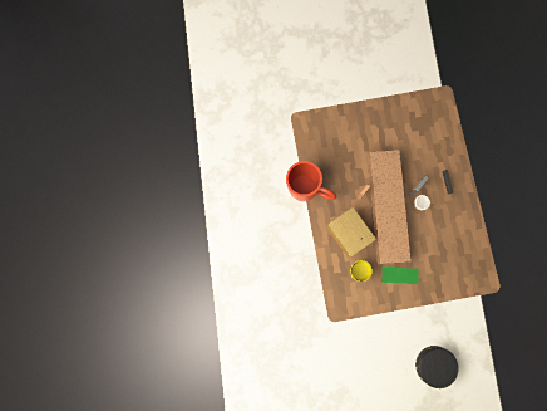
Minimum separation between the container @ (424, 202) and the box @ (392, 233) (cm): 2.8 cm
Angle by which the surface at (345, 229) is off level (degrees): 0°
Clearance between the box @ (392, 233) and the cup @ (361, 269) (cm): 2.1 cm
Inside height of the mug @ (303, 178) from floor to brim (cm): 8.8 cm
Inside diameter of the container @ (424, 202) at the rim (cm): 2.8 cm
